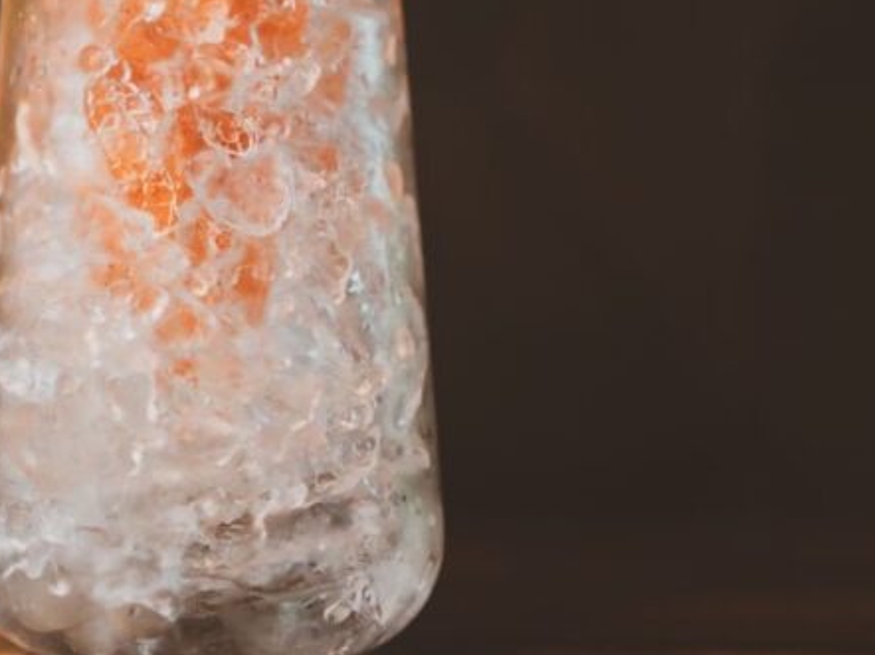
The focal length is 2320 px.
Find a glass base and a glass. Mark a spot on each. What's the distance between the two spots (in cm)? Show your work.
Glass base: pixel (214, 622), depth ≈ 35.1 cm
Glass: pixel (198, 222), depth ≈ 35.2 cm
Gap in the image plane ≈ 6.1 cm
Depth gap = 35.2 − 35.1 = 0.1 cm
Straight-line distance = √(gap in the image plane² + depth gap²) = √(6.1² + 0.1²) = 6.1 cm
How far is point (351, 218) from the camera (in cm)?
36.2
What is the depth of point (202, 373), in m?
0.35
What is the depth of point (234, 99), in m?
0.35
